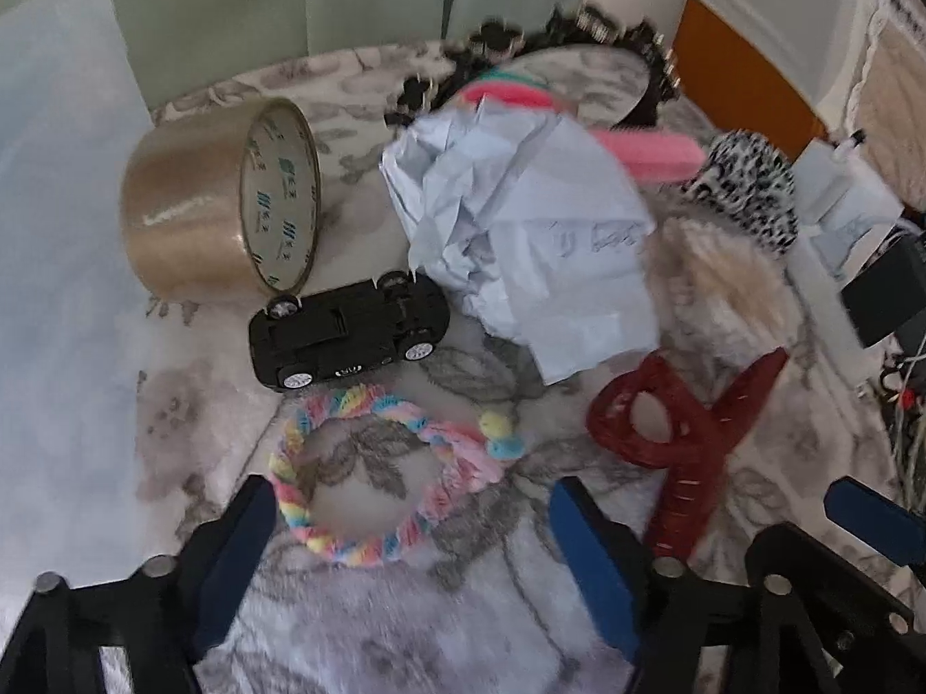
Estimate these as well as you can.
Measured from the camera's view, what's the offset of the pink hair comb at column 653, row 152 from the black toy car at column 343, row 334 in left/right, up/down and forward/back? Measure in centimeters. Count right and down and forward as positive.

[12.7, -8.2, 0.1]

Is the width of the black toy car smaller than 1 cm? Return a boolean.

False

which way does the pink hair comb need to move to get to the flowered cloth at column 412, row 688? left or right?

left

